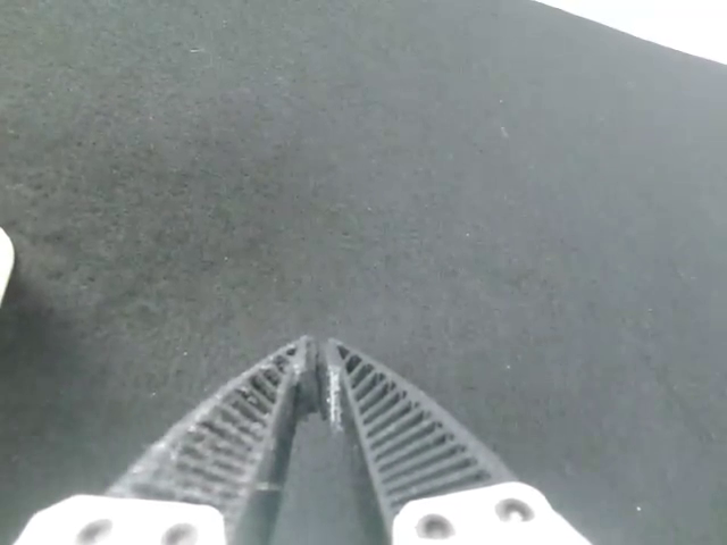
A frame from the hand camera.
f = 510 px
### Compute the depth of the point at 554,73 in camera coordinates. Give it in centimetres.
Somewhere near 35.4 cm.

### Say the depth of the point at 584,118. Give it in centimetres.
Estimated at 33.9 cm.

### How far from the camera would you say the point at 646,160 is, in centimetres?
Somewhere near 34.2 cm.

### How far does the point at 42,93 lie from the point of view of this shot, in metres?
About 0.210 m from the camera.

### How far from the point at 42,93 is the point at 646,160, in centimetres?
Approximately 34.3 cm.

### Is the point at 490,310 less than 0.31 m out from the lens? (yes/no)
yes

